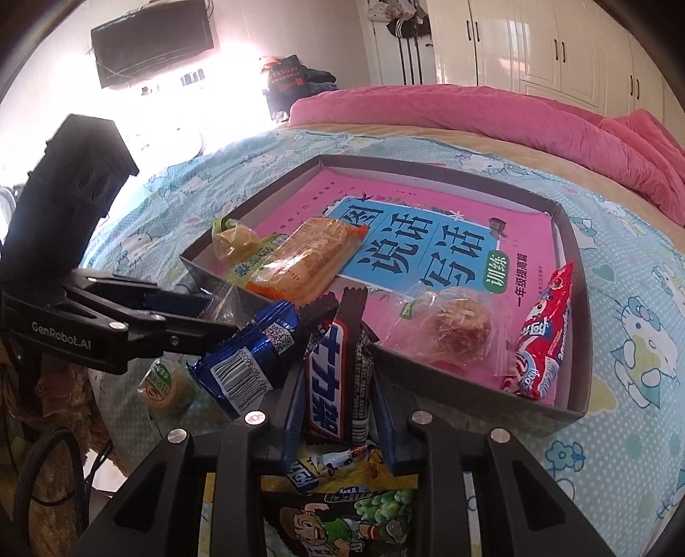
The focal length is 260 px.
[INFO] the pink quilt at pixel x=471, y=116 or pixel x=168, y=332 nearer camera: Pixel x=168, y=332
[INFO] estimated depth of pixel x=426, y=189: 0.27 meters
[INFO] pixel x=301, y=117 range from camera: 0.60 meters
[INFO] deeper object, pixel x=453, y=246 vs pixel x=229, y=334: Pixel x=453, y=246
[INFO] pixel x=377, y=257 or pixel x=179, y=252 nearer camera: Pixel x=377, y=257
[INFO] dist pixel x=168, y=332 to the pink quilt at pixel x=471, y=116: 0.64 meters
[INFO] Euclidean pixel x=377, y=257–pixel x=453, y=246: 0.07 meters
